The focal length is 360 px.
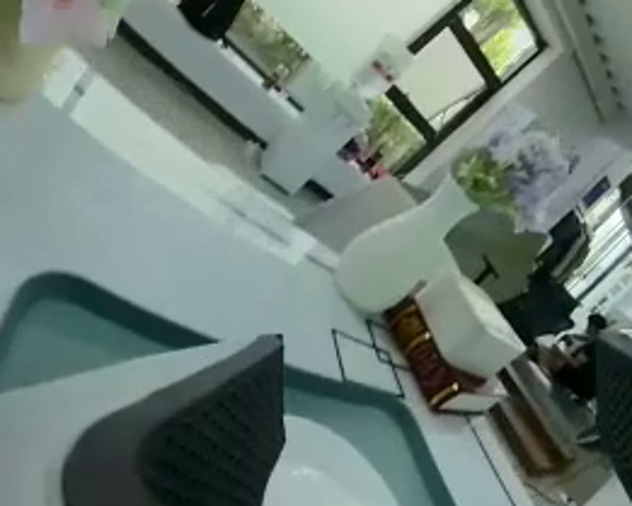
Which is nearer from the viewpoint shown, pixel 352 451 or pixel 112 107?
pixel 352 451

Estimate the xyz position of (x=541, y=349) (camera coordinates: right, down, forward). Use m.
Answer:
(2.302, 1.167, 3.463)

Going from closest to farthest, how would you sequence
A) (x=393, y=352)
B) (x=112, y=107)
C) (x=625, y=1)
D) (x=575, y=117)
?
(x=112, y=107)
(x=393, y=352)
(x=625, y=1)
(x=575, y=117)

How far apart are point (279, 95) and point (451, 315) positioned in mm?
2567

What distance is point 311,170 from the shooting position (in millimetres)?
2618

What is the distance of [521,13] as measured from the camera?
96.91 inches

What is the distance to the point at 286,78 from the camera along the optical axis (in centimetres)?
275.6

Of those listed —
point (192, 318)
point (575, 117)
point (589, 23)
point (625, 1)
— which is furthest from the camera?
point (575, 117)

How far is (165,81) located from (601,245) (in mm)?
5533

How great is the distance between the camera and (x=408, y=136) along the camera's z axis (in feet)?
10.69

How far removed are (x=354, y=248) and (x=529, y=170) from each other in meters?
0.24

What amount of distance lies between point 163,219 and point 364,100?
226.7 centimetres

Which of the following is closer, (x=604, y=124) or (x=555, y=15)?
(x=555, y=15)

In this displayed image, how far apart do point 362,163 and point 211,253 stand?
289.2cm

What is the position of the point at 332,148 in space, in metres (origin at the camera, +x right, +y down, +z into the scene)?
(0.098, -0.721, 2.520)

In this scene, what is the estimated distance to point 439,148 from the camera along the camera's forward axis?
3.23 meters

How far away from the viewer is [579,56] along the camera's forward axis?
2419 millimetres

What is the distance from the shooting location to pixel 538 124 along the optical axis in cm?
244.7

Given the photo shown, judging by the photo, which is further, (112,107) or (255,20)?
(255,20)

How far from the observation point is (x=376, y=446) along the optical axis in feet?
1.08

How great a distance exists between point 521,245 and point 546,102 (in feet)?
4.76

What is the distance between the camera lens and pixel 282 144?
2.52 meters

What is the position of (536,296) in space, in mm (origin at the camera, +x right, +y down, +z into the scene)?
(1588, 399, 2417)
